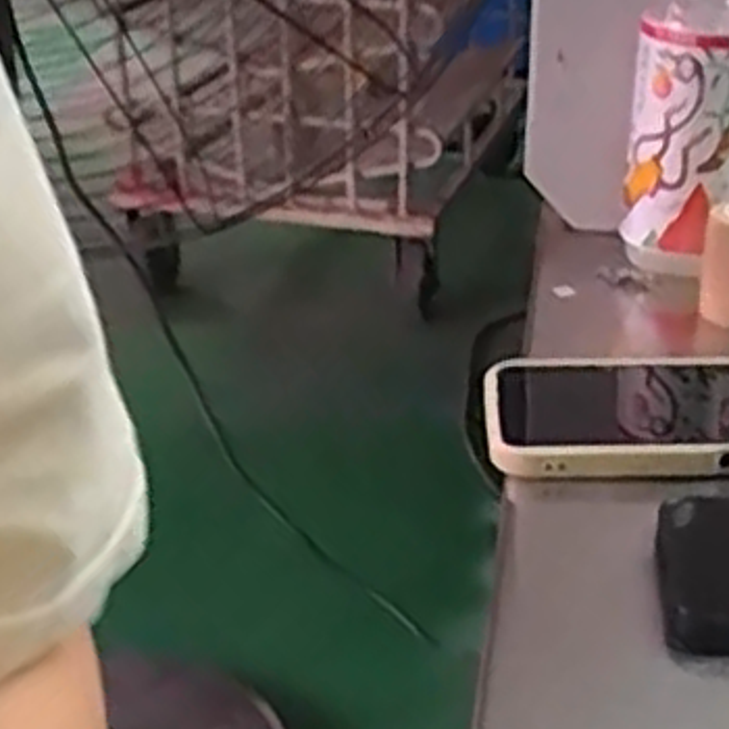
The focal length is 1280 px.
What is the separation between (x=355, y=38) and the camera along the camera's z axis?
6.913 ft

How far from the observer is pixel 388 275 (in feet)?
7.33

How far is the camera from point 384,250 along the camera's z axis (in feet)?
7.34

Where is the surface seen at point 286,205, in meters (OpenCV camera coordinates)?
(-0.130, -0.268, 2.215)

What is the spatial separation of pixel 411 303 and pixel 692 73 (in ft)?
5.29

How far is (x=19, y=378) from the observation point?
0.26 meters

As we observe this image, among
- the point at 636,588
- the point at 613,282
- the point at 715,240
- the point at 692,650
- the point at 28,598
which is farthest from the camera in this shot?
the point at 613,282

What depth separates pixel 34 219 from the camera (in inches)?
10.06

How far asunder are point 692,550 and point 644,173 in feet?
0.78

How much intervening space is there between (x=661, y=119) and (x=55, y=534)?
433 mm

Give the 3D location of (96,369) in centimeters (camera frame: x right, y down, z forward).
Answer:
(-5.5, 0.1, 27.2)

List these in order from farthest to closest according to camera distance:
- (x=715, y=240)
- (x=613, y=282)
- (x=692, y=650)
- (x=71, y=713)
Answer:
(x=613, y=282) > (x=715, y=240) > (x=692, y=650) > (x=71, y=713)

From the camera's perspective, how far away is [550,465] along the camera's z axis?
1.532 feet

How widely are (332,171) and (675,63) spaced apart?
1623 millimetres

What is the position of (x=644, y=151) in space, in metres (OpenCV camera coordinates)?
(0.138, -0.105, 0.633)

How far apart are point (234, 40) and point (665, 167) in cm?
167.3

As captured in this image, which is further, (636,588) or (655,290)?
(655,290)

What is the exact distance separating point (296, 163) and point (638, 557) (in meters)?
1.81

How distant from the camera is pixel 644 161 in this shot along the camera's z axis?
636 mm

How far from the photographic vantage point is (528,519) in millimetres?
467

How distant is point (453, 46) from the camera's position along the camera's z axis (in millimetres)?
2726

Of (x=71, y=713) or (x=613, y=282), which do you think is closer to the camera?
(x=71, y=713)

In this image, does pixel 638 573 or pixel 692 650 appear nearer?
pixel 692 650
